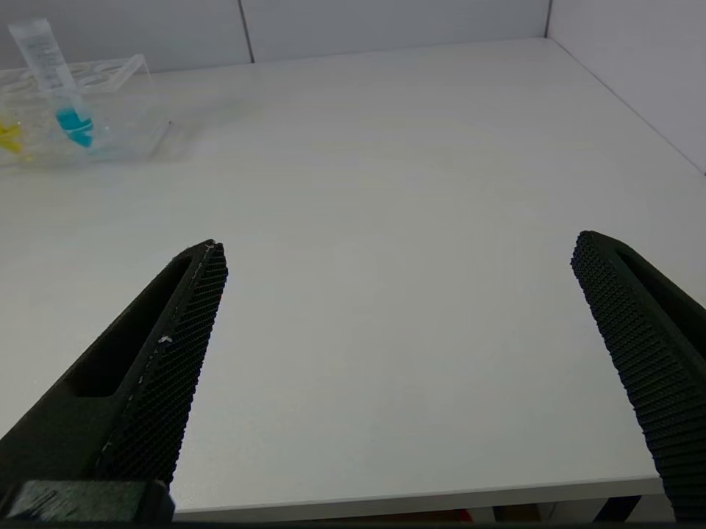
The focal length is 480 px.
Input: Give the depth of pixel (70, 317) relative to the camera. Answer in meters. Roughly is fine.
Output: 0.33 m
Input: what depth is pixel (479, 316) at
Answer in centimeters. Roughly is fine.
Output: 30 cm
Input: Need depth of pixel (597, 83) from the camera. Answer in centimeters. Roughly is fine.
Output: 54 cm
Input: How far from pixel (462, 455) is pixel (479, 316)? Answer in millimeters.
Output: 92 mm
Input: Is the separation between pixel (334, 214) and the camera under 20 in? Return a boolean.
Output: true
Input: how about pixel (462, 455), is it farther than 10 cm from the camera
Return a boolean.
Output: true
